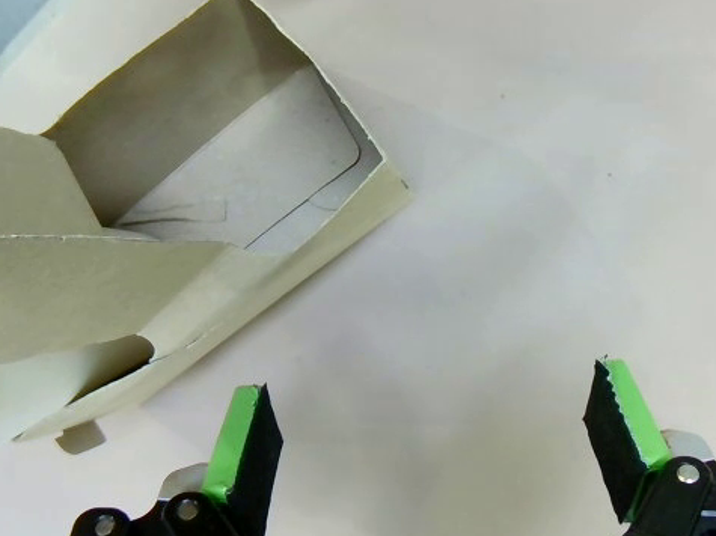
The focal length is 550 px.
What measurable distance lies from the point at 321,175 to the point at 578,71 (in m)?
0.129

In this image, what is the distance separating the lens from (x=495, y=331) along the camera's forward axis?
9.11 inches

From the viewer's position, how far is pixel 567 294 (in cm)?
22.5

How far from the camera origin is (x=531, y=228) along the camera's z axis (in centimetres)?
22.9

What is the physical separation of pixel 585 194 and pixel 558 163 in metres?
0.018

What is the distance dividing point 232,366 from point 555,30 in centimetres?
22.2

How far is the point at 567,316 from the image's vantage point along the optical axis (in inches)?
8.83

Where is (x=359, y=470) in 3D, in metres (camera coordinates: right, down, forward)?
(0.000, 0.094, 0.243)

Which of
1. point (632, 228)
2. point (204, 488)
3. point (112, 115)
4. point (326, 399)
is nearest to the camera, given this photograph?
point (204, 488)

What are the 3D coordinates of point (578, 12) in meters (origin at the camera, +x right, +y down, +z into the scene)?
(0.103, -0.122, 0.225)

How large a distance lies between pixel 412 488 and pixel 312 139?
16.9 centimetres

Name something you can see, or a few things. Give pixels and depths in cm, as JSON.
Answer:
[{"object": "carrier", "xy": [204, 208], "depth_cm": 26.3}]

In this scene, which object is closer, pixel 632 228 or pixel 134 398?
pixel 632 228

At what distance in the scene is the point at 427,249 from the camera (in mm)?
239

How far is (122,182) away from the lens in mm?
242

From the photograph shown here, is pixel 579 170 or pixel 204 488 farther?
pixel 579 170

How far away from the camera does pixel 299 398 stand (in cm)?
25.0

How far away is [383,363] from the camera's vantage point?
24.2cm
